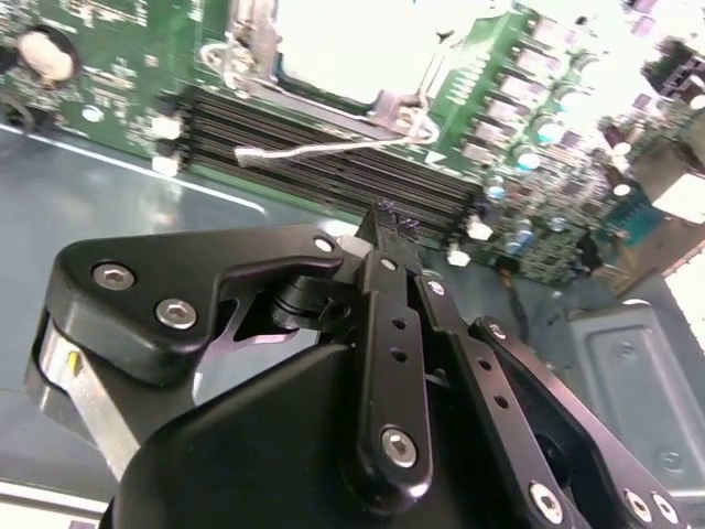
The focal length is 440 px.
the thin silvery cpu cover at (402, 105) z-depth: 17.8 cm
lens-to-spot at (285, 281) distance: 10.4 cm
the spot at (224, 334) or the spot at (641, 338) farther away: the spot at (641, 338)
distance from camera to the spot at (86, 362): 6.8 cm
